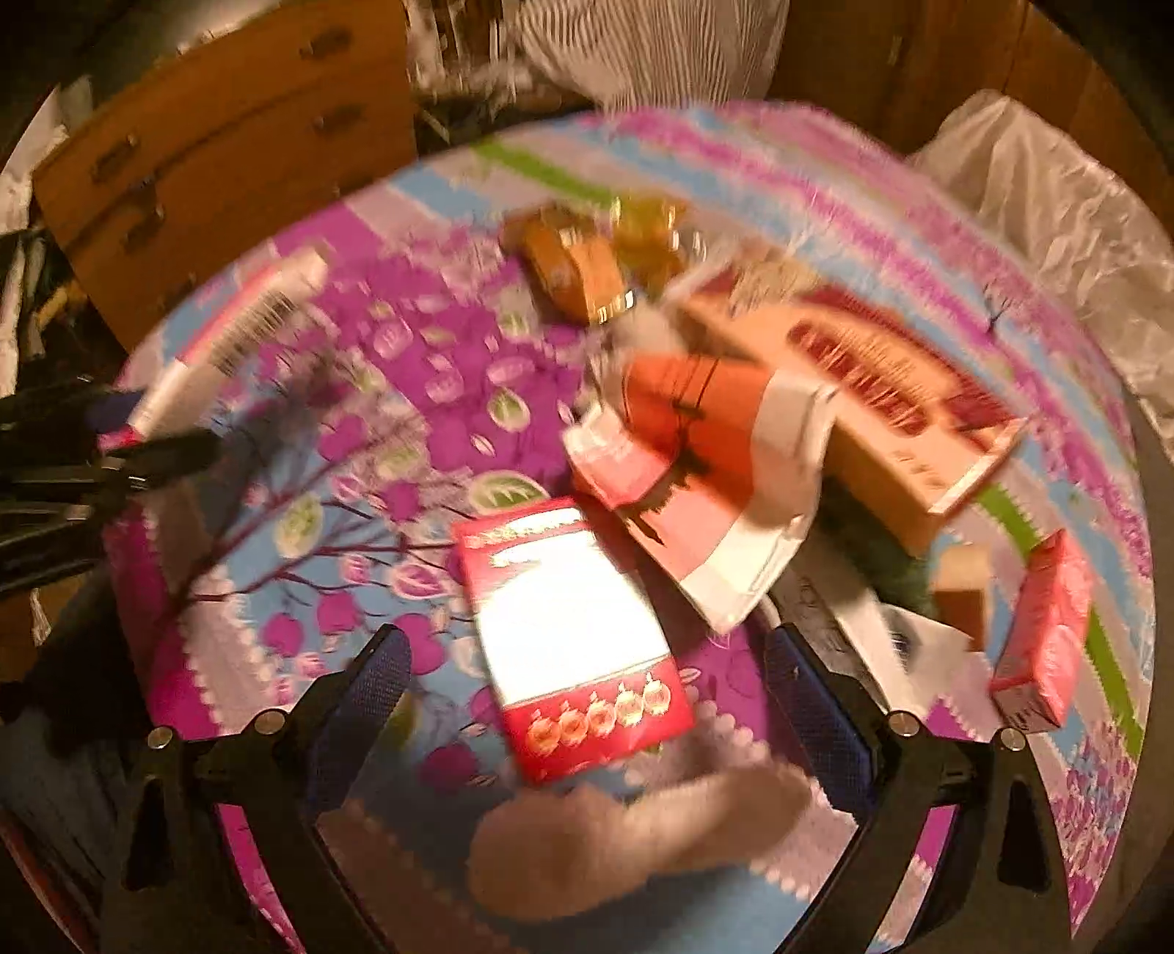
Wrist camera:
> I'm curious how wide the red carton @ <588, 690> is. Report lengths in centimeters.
6.5
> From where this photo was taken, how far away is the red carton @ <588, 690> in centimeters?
15.1
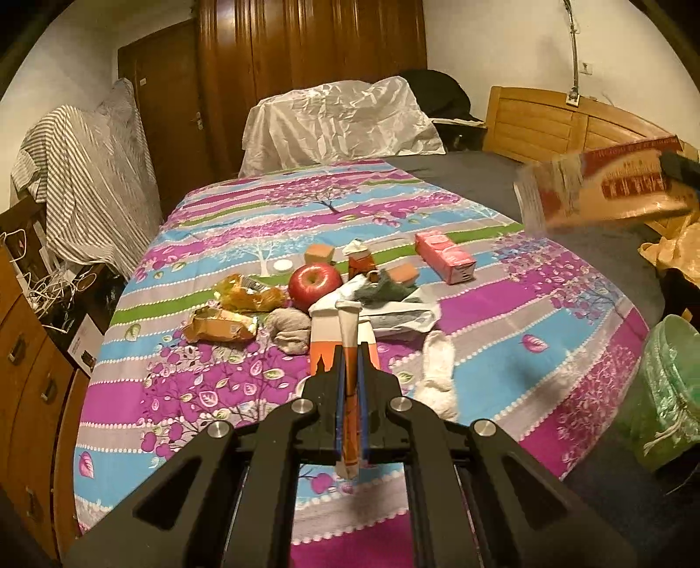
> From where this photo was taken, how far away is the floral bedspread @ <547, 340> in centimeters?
30.6
